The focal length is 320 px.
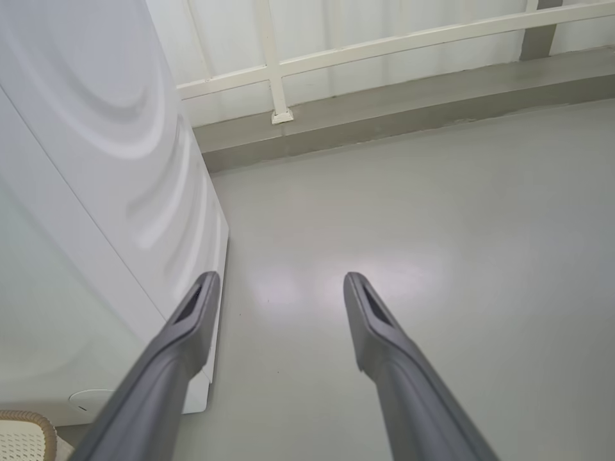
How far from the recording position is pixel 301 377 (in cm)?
47.1

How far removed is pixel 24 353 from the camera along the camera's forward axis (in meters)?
0.28

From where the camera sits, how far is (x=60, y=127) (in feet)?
0.74

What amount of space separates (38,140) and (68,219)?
0.06m

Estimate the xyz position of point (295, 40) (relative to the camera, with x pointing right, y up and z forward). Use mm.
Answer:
(-38, 571, 935)

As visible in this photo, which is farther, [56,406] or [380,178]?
[380,178]

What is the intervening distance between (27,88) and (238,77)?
31.77 inches

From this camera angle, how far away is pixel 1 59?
6.97 inches

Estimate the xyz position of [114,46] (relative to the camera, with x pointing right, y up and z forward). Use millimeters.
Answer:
(-217, 208, 324)

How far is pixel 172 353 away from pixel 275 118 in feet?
3.34

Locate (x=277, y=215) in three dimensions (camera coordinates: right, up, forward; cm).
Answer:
(-7.8, 3.7, 78.8)

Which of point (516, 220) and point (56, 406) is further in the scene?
point (516, 220)

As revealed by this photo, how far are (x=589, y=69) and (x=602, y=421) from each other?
41.02 inches

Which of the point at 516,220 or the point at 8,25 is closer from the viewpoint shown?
the point at 8,25

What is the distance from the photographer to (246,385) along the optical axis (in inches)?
18.53

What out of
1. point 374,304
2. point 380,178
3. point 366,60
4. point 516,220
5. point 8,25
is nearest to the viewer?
point 374,304

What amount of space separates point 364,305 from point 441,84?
1.17 meters

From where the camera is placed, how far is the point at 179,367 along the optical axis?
0.226 feet

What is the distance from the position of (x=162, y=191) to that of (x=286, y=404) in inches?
13.56

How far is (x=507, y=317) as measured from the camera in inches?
19.90

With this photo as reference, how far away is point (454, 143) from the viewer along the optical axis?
0.92 meters

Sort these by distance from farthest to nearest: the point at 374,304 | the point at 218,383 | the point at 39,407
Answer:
1. the point at 218,383
2. the point at 39,407
3. the point at 374,304

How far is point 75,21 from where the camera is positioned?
10.27 inches
